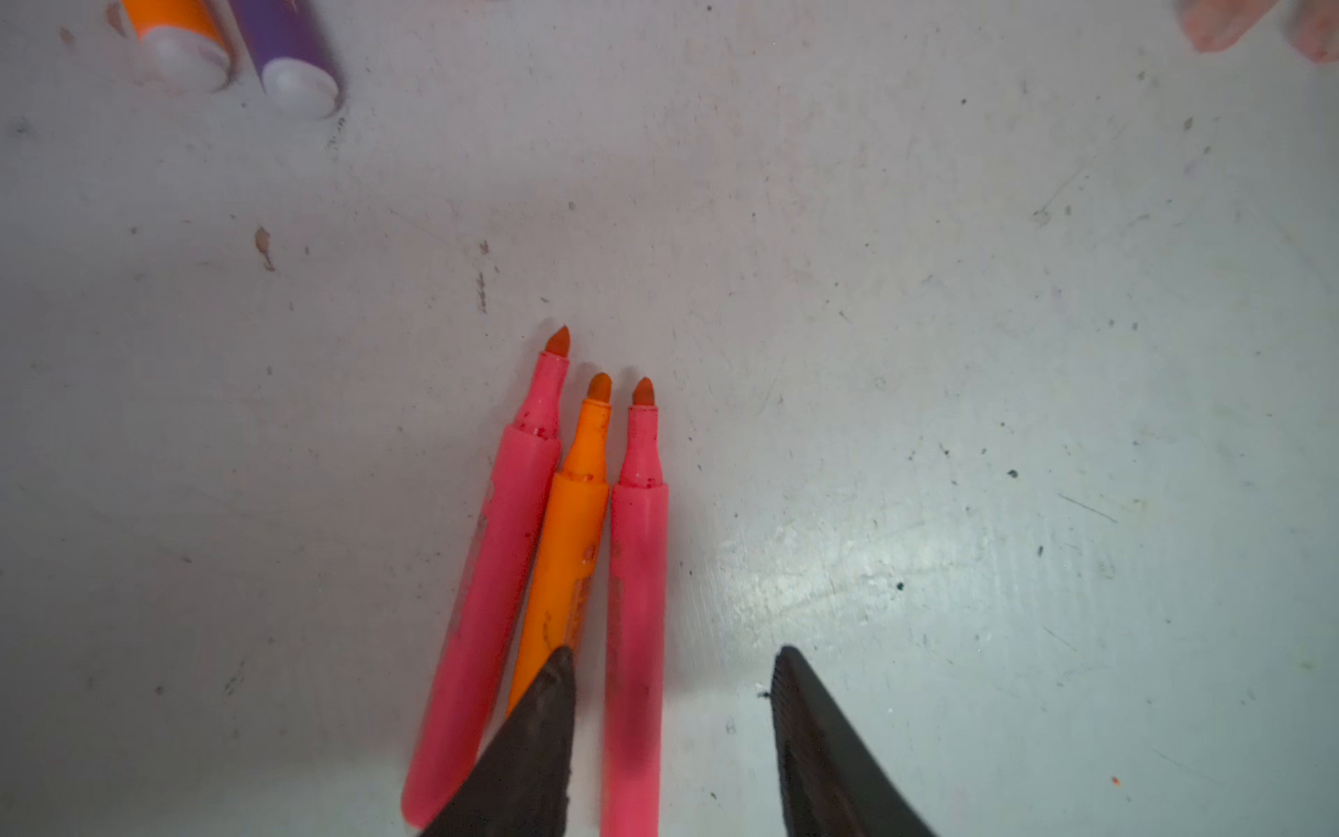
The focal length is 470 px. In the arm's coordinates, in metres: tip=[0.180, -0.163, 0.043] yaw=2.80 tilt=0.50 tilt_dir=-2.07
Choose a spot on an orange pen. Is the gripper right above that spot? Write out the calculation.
Orange pen: at (579, 495)
Where the gripper would land: (660, 624)
Offset right in the image: about -0.020 m
Offset up in the image: about 0.032 m
Image right, in the arm's axes = (cos(yaw), sin(yaw)) = (cos(2.80), sin(2.80)) = (-0.942, 0.335)
Image up, in the arm's axes = (-sin(yaw), cos(yaw)) = (-0.335, -0.942)
Move = offset right * image right + offset up * image up = -0.020 * (-0.942, 0.335) + 0.032 * (-0.335, -0.942) = (0.008, -0.037) m
Target = tip + move = (0.180, -0.163) + (0.008, -0.037) = (0.188, -0.200) m
Distance to move = sqrt(0.008^2 + (-0.037)^2) = 0.038 m
Lined up (within 0.02 m)? 0.038 >= 0.02, so no
